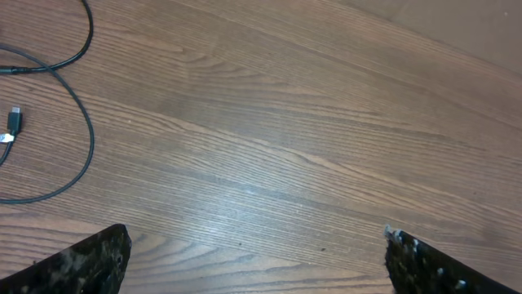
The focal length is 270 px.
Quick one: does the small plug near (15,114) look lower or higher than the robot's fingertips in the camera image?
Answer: Higher.
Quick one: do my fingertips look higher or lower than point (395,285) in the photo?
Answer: Higher.
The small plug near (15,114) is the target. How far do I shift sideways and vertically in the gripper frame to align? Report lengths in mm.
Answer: Left: 298mm, down: 32mm.
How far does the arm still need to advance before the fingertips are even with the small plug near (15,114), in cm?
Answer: Approximately 23.0cm.
